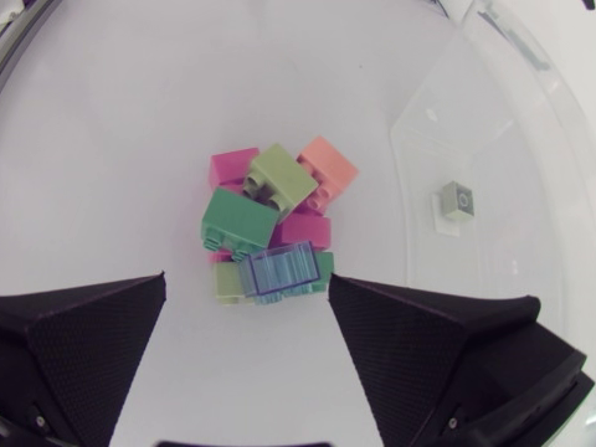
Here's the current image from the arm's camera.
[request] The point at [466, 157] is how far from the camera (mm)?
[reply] About 316 mm.
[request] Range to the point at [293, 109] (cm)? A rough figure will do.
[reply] About 24 cm.
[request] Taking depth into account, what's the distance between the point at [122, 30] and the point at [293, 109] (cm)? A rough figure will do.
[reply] About 21 cm.
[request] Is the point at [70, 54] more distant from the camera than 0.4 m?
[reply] No.
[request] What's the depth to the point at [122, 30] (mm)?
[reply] About 206 mm.
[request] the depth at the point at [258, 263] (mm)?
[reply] About 126 mm.
